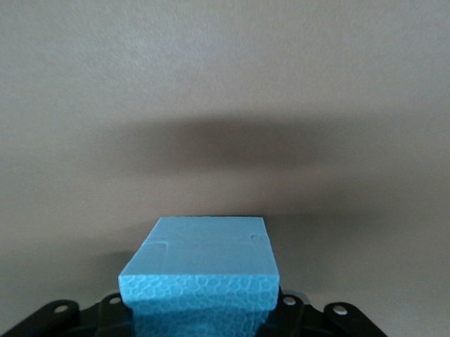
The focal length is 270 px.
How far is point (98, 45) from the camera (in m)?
0.124
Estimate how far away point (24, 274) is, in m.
0.157
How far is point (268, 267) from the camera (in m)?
0.106
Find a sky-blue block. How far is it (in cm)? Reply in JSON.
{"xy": [195, 263], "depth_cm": 10.7}
